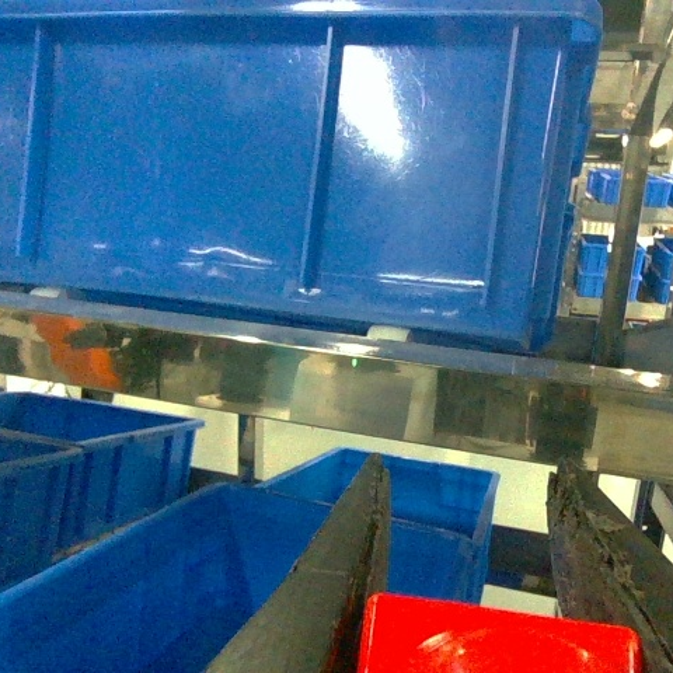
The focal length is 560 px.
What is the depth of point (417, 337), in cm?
31.2
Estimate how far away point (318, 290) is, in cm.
31.7
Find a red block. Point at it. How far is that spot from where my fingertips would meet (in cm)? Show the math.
Where the fingertips would meet: pixel (465, 477), depth ≈ 10.1 cm
Red block: pixel (498, 635), depth ≈ 5.9 cm
Forward = object depth - fingertip depth = 5.9 - 10.1 = -4.2 cm
Right of the fingertips ≈ 0.0 cm
Down from the fingertips ≈ 0.7 cm
Straight-line distance = sqrt(forward^2 + right^2 + down^2) = sqrt((-4.2)^2 + 0.0^2 + 0.7^2) = 4.3 cm
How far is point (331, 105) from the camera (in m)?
0.306
